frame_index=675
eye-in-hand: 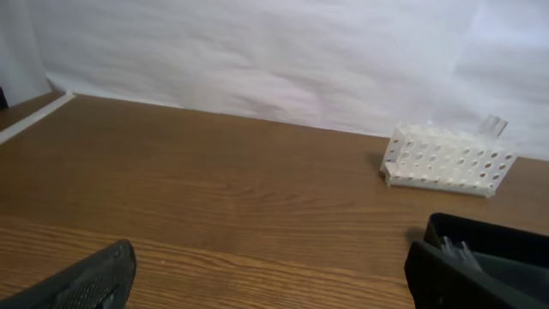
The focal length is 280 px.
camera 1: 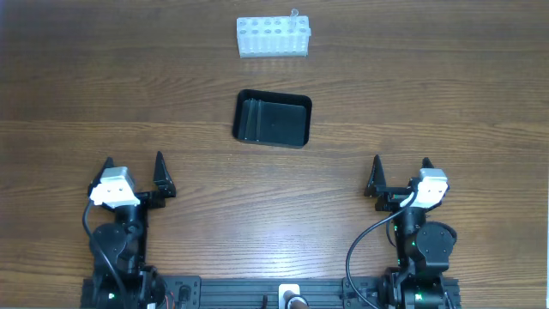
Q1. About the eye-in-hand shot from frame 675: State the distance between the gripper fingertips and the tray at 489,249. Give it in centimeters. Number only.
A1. 37.0

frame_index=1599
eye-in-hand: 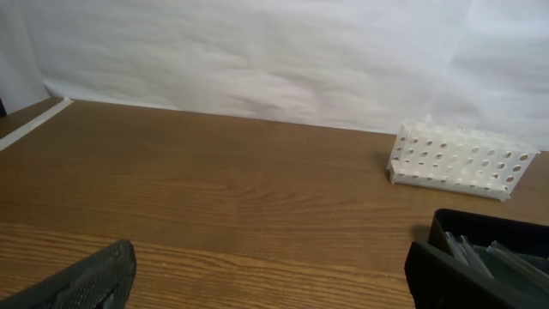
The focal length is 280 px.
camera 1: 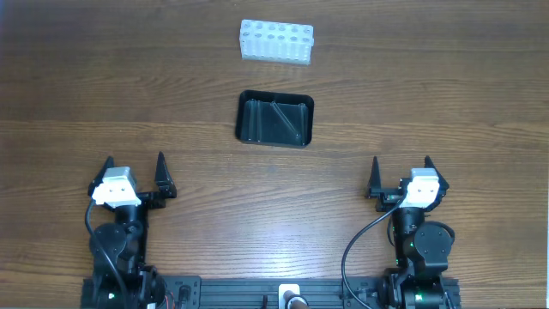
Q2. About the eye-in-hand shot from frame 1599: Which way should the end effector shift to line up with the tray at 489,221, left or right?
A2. right

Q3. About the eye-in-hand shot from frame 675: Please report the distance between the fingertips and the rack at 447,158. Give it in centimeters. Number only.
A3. 44.2

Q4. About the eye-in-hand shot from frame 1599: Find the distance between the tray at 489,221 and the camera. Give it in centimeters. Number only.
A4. 32.9

